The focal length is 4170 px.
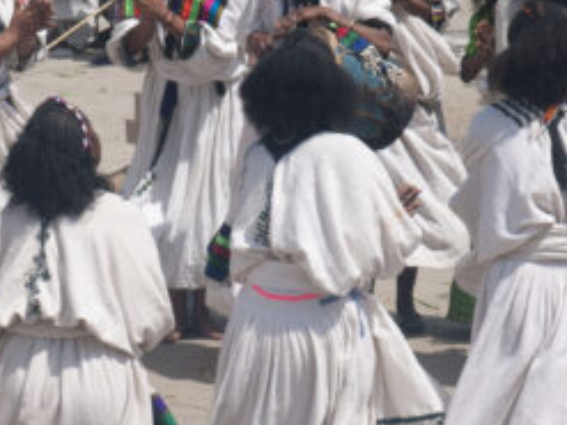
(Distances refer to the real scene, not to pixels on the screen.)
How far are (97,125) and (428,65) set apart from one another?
7.65 m

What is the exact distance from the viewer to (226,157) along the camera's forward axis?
1742cm

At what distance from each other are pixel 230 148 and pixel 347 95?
21.3ft

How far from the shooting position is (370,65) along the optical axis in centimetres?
1474

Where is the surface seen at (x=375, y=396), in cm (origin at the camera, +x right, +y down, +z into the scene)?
(25, 49, 1122)

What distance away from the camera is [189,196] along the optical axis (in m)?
17.3

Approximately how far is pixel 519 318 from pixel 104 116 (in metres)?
14.0

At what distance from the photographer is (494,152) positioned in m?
11.1

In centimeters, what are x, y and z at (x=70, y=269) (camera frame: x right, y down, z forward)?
(-54, 15, 1056)

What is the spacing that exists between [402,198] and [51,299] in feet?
4.55

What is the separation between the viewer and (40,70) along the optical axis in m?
27.4

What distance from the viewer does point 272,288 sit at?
1093 centimetres

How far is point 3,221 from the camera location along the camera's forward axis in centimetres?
1093

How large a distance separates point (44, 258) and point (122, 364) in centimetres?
38

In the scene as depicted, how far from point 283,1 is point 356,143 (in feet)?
17.9

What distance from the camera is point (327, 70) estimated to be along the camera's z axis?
35.7 ft

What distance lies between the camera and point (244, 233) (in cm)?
1095

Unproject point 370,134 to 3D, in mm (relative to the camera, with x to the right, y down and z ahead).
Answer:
(293, -262, 13992)
